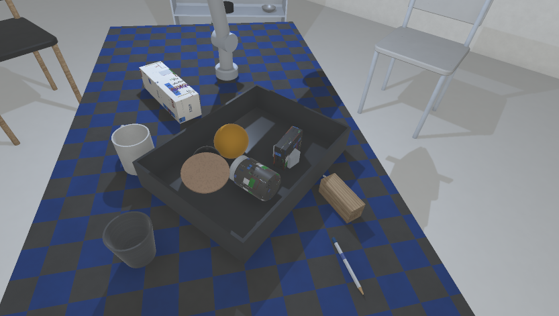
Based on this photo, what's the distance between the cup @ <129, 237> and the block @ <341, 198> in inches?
16.3
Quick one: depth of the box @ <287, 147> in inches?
27.5
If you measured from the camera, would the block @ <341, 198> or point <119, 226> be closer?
point <119, 226>
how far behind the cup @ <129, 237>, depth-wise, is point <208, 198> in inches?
4.0
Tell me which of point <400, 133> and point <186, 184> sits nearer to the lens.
point <186, 184>
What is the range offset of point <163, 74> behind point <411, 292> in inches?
13.4
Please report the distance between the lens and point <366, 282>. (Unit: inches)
21.9
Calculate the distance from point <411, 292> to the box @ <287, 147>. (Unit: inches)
14.7
